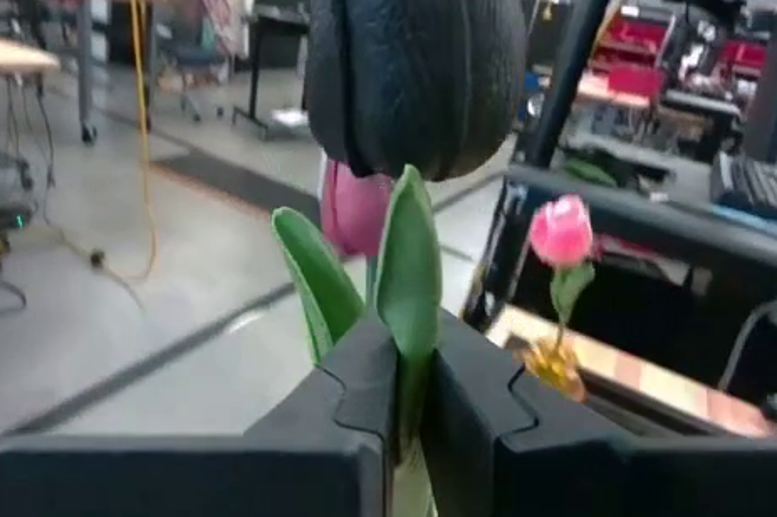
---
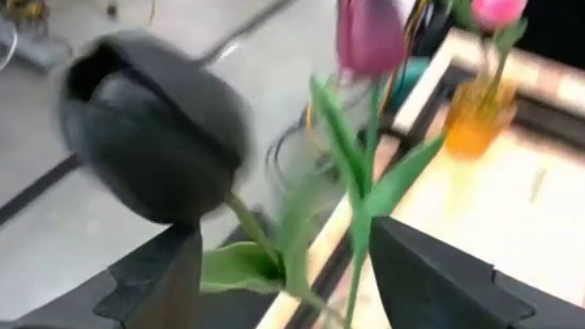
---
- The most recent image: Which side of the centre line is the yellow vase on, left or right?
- Right
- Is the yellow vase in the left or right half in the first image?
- Right
